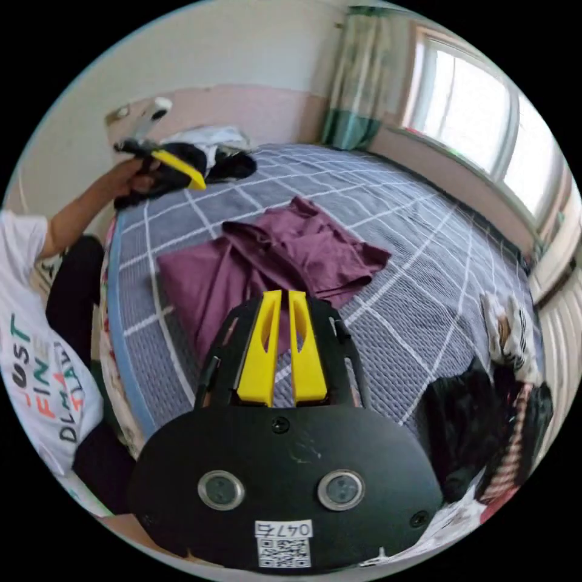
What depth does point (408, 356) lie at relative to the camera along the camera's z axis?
0.869 feet

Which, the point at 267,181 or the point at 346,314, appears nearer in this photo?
the point at 346,314

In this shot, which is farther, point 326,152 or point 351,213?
point 326,152

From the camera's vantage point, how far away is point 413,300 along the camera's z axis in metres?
0.341

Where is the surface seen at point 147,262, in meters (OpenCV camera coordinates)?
(-0.351, -0.076, 0.316)

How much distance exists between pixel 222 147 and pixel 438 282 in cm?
100.0

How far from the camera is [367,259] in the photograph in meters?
0.373

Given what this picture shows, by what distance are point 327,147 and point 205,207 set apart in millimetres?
1598

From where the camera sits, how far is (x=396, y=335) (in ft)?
0.948

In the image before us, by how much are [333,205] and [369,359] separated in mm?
501

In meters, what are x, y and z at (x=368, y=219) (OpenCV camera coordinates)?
(0.261, -0.257, 0.521)

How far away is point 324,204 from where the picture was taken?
0.531 m

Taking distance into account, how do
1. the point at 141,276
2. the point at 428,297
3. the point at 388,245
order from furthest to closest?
the point at 388,245
the point at 428,297
the point at 141,276

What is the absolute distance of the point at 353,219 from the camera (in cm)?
50.4

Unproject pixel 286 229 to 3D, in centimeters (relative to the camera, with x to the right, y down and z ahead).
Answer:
(-1.5, -15.5, 39.2)

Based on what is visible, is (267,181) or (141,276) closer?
(141,276)

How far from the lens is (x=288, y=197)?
0.529 m

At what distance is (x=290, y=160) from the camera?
0.837m

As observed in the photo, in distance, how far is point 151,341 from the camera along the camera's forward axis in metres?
0.227

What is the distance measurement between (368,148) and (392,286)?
6.403 feet

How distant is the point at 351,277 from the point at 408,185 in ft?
4.017

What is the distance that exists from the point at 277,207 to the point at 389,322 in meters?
0.442

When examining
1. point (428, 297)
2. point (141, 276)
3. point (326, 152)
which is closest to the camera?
point (141, 276)
